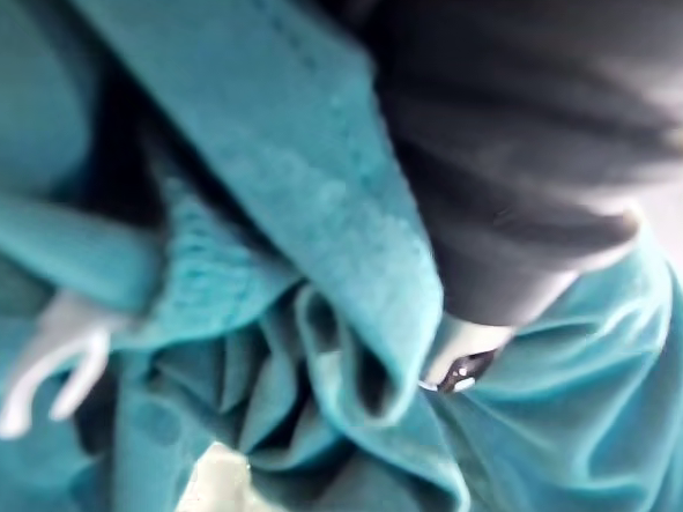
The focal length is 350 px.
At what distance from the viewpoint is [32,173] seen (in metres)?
0.04

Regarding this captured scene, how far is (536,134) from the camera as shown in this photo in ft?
0.17

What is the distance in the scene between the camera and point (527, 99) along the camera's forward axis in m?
0.05

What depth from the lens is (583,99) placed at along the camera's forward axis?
49 mm

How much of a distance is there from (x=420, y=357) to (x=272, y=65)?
0.161 feet

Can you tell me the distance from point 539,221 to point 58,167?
0.07m

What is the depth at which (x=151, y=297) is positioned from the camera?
0.05 m

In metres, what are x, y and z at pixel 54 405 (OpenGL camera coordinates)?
(-0.056, -0.030, -0.070)

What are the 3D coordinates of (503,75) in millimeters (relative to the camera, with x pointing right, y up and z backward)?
(23, 25, -50)

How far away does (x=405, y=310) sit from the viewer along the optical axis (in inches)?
2.23

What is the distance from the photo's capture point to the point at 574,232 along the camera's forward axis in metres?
0.06

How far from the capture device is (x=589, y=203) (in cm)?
5.8

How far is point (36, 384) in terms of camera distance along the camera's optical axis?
58mm

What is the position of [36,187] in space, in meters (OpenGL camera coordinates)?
(-0.038, 0.008, -0.046)

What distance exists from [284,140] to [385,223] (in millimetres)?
18

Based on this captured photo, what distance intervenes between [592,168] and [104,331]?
79 millimetres

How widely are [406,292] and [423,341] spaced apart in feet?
0.03

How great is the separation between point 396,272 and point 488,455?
7.5 cm
